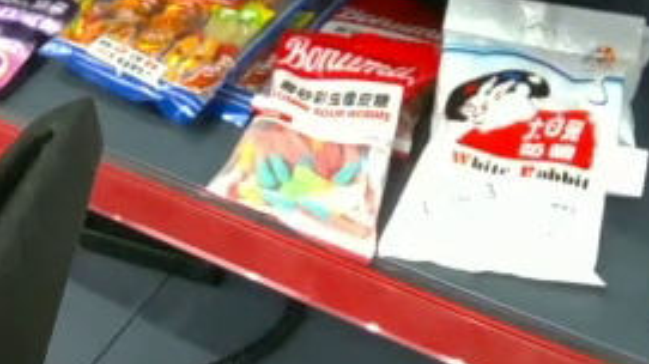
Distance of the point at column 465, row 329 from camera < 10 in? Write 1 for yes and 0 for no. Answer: 0
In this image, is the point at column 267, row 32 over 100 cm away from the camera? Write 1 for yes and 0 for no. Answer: 0
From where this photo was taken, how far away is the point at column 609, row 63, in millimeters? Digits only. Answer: 563
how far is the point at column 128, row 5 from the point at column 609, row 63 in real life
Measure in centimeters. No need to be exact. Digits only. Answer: 39
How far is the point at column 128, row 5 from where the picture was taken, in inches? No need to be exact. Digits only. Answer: 26
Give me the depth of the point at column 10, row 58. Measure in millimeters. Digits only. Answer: 655
